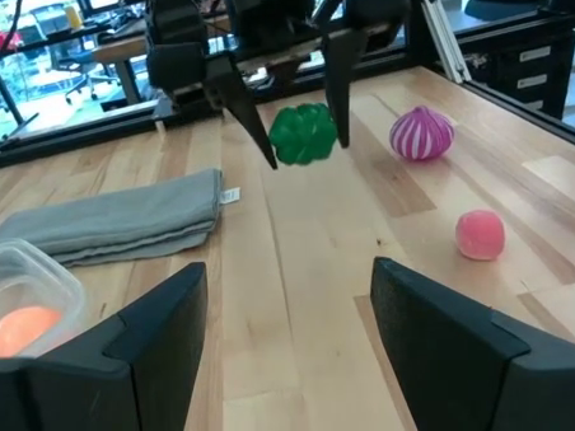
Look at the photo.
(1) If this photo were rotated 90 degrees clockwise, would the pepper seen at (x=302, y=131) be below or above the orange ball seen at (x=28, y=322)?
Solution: Below
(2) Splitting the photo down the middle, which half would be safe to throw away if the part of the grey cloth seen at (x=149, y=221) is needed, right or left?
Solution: Right
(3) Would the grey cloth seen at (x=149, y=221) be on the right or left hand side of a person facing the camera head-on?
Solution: Right
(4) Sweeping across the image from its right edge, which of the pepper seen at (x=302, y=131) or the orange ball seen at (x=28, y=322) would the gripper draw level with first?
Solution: The pepper
